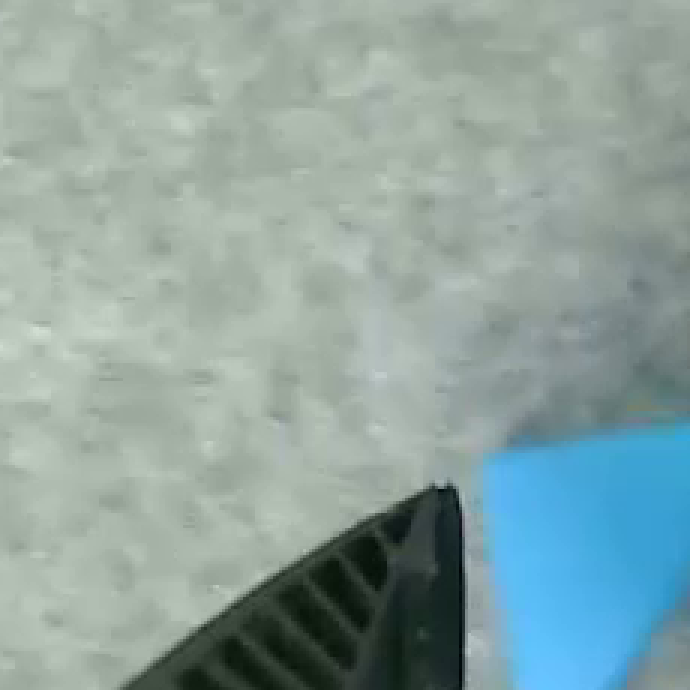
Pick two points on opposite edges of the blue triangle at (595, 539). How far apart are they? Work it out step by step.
True size ≈ 2.3 cm
Edge pixels: (486, 461), (679, 599)
Size in the image = sqrt((679 - 486)^2 + (599 - 461)^2) = 237 px
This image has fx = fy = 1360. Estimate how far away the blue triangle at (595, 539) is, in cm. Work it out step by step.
Distance = focal length * true size / size in the image = 1360 * 2.3 / 237 = 13.2 cm
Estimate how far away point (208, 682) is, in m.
0.099
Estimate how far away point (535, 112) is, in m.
0.149
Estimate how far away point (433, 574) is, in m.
0.112
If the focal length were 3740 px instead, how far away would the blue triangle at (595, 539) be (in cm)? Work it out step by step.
Distance = focal length * true size / size in the image = 3740 * 2.3 / 237 = 36.3 cm
